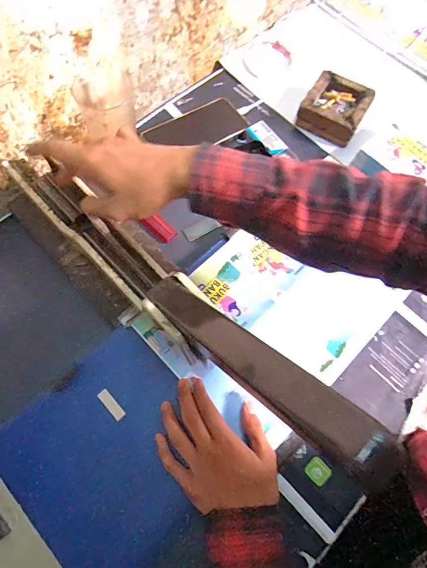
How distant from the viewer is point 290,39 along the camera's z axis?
65.8 cm

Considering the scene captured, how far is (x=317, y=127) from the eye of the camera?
0.57 m

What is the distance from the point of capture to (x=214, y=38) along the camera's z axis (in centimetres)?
59.3

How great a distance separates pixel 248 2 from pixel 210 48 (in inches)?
3.85

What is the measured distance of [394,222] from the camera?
0.26m

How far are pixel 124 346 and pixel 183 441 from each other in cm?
13.6

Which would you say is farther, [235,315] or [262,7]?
[262,7]

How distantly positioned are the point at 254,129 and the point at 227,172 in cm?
34.3

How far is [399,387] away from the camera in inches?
17.63

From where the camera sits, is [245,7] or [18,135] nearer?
[18,135]

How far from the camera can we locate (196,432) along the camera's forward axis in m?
0.37

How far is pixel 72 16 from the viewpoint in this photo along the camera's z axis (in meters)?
0.41

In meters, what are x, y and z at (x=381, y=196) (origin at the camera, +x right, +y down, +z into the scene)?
(0.124, -0.064, 0.258)

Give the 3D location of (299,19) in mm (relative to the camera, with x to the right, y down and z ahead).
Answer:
(167, -514, 680)

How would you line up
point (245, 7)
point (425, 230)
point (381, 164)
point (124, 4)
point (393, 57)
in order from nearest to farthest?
1. point (425, 230)
2. point (124, 4)
3. point (381, 164)
4. point (245, 7)
5. point (393, 57)

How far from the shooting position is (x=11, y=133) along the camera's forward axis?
0.45m

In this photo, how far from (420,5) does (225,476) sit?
929mm

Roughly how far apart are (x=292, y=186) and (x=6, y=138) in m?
0.40

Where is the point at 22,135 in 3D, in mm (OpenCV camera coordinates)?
(-256, -198, 465)

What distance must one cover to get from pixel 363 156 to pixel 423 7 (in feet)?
1.45

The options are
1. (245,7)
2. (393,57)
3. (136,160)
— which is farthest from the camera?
(393,57)

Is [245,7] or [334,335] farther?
[245,7]

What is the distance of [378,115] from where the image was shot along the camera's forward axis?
0.56 metres
